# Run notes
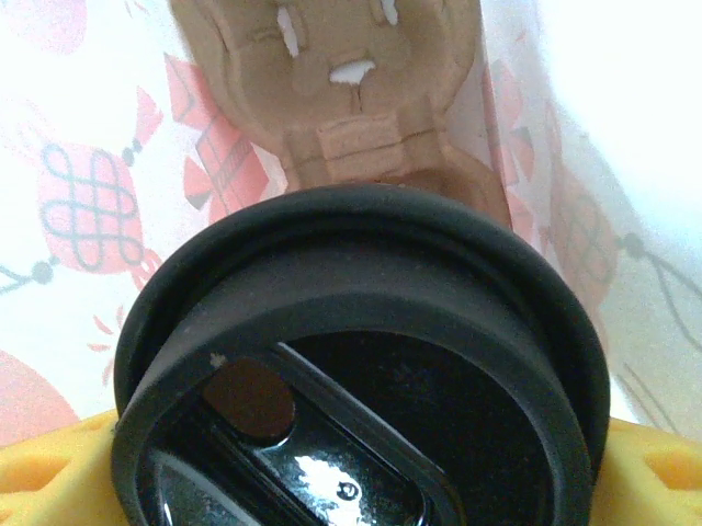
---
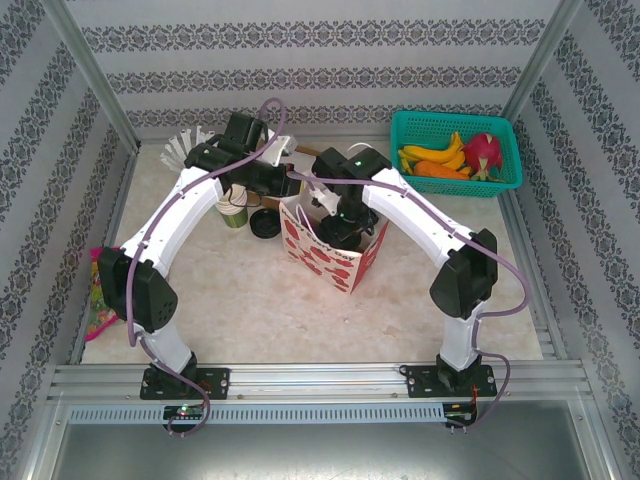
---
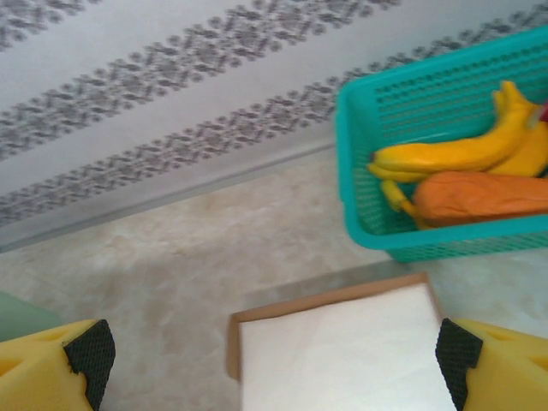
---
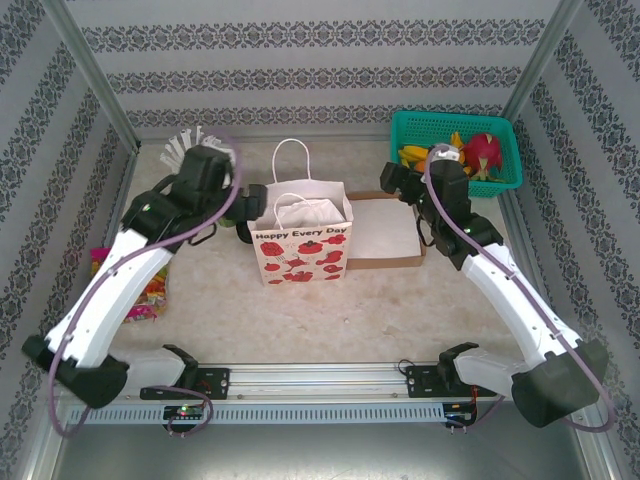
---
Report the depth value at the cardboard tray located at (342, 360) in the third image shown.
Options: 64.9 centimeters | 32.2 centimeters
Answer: 32.2 centimeters
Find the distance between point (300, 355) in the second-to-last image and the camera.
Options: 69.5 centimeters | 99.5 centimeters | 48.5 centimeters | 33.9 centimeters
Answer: 33.9 centimeters
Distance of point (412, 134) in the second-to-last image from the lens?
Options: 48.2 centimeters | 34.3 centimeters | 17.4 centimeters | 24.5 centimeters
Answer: 48.2 centimeters
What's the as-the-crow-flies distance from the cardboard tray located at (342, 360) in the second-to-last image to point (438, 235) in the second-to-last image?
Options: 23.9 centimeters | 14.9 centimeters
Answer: 14.9 centimeters
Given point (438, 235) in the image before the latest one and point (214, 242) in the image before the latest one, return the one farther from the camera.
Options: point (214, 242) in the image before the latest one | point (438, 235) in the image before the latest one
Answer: point (214, 242) in the image before the latest one
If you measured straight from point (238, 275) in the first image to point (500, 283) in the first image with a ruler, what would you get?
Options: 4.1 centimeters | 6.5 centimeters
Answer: 4.1 centimeters
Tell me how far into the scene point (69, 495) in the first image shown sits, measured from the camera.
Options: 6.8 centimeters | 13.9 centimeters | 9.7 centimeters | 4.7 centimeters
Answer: 6.8 centimeters
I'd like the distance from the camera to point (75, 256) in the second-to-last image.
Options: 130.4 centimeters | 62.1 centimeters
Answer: 62.1 centimeters
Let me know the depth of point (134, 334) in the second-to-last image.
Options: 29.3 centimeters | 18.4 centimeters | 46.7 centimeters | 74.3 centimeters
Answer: 46.7 centimeters
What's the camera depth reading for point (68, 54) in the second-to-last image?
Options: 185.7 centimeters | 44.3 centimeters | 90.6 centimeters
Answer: 44.3 centimeters
